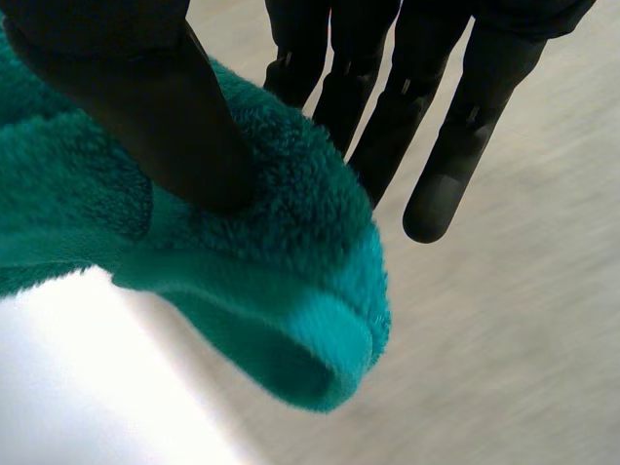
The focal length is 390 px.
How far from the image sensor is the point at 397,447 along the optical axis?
458 mm

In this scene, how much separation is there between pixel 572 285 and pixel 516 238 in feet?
0.254

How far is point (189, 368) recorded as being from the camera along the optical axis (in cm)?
55.9

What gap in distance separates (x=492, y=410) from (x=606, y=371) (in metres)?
0.126

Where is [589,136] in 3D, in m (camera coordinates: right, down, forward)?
(0.318, -0.109, 0.436)

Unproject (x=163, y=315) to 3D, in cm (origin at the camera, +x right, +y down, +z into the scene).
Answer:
(-22.2, 12.6, 57.9)

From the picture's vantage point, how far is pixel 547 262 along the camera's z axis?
0.435 metres

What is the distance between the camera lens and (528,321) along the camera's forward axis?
1.427 feet

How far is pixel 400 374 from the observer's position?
0.468 metres

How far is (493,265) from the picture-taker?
44.7cm

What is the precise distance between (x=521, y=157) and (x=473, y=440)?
332mm

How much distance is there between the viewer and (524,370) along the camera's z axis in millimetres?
433

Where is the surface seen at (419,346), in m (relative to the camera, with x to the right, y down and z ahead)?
(0.132, 0.137, 0.463)

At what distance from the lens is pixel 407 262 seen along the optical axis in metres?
0.471

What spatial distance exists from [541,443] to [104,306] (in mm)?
563

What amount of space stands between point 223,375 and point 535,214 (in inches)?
18.06

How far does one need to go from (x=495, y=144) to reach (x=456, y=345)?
0.797ft

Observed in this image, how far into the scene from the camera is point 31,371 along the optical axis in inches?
14.50
